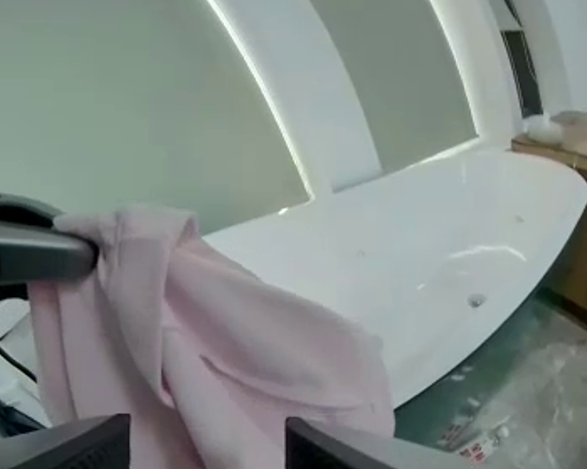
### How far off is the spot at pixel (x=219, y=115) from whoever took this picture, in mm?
891 mm

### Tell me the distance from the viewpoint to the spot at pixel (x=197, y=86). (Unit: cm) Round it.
84 cm

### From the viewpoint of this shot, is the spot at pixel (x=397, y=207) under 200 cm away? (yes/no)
yes

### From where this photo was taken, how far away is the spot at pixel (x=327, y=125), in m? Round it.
0.85 m

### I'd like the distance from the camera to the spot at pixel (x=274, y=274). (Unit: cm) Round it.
81 cm

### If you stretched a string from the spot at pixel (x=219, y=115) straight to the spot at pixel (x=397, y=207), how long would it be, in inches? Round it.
27 in

